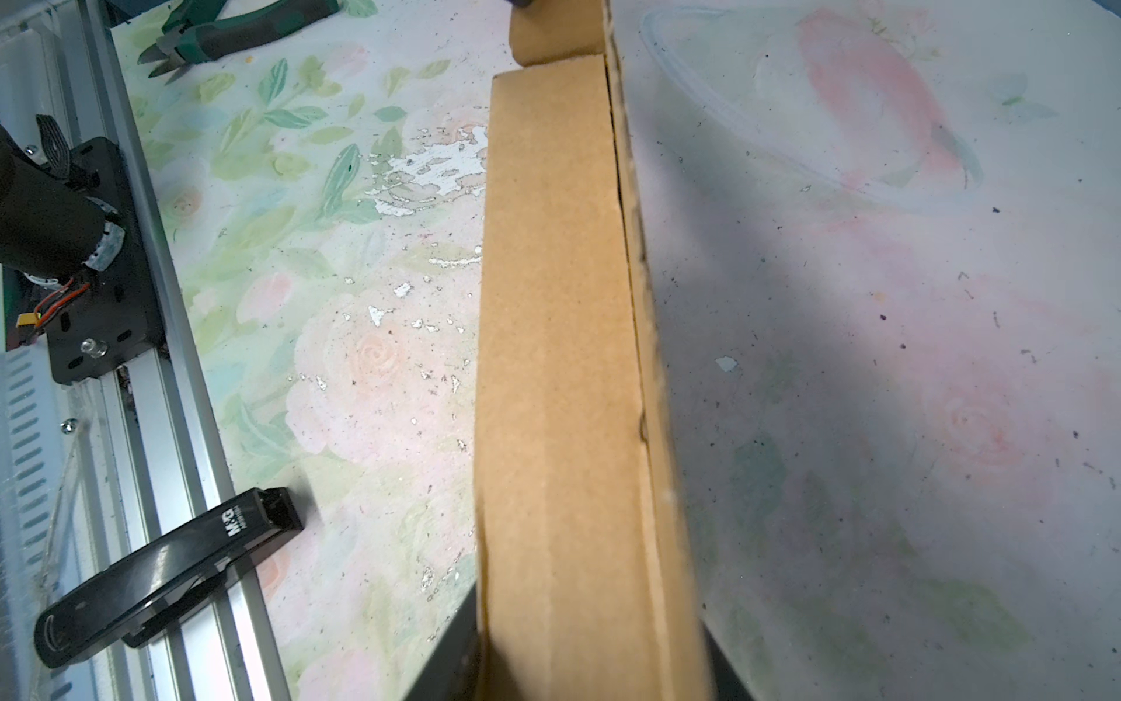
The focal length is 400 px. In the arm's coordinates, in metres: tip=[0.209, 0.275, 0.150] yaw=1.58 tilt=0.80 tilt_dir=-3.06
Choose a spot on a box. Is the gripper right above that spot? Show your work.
Box: pixel (589, 624)
Spot straight below the gripper: (566, 593)
Offset right in the picture ≈ 0.006 m
Offset up in the picture ≈ 0.000 m
Picture right, in the arm's axes = (cos(yaw), sin(yaw)) = (cos(1.58), sin(1.58)) = (-0.009, 1.000)
Picture up, in the arm's axes = (-sin(yaw), cos(yaw)) = (-1.000, -0.009)
Move = offset right × picture right + offset up × picture up = 0.006 × (-0.009, 1.000) + 0.000 × (-1.000, -0.009) = (0.000, 0.006) m
New position = tip + move = (0.209, 0.275) + (0.000, 0.006) = (0.209, 0.281) m
Distance to move = √(0.000² + 0.006²) = 0.006 m
Lined up (within 0.02 m)? 0.006 < 0.02, so yes
